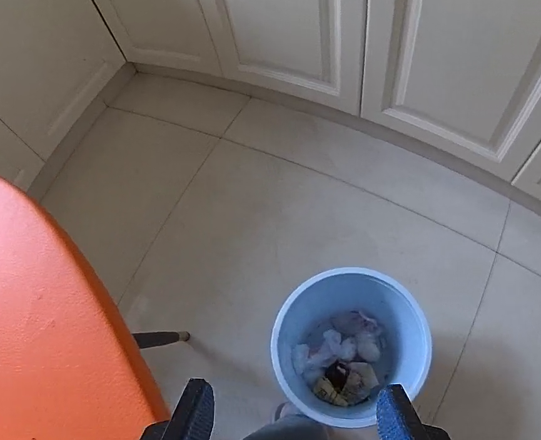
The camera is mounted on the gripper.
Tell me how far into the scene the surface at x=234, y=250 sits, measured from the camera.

about 89.4 centimeters

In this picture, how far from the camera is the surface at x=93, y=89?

about 109.3 centimeters

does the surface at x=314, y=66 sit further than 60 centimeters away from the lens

yep

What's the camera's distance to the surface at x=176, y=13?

about 86.9 centimeters

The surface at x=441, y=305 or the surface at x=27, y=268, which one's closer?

the surface at x=27, y=268

